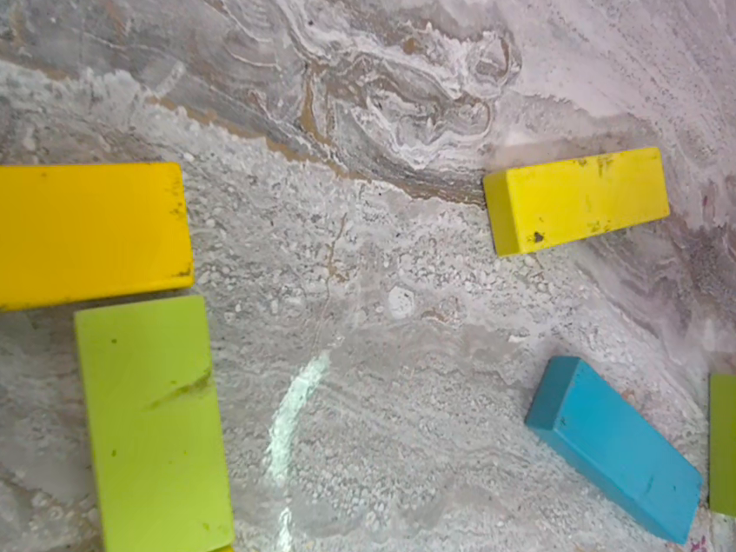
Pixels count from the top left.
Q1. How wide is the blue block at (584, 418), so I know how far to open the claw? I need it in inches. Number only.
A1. 1.3

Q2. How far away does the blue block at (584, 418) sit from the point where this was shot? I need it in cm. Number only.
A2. 21.6

